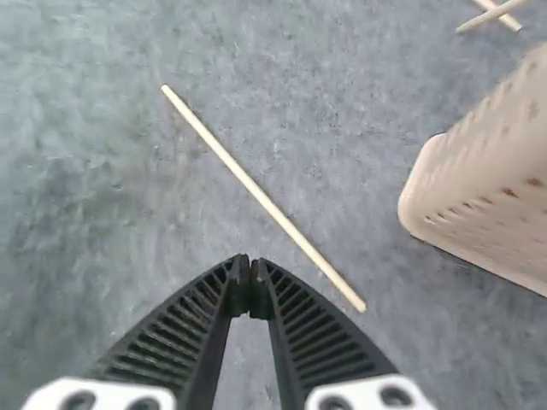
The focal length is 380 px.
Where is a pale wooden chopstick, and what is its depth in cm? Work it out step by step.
Pixel: (261, 196)
Edge pixels: (161, 86), (364, 310)
Apparent size = √((364 − 161)² + (310 − 86)²) = 302 px
Actual size ≈ 19.8 cm
Depth = focal length × actual size / apparent size = 380 × 19.8 / 302 = 24.9 cm
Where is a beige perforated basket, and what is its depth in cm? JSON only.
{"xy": [487, 196], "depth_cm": 14.9}
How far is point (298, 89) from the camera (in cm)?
26.2
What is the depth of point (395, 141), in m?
0.26
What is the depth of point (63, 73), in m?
0.26
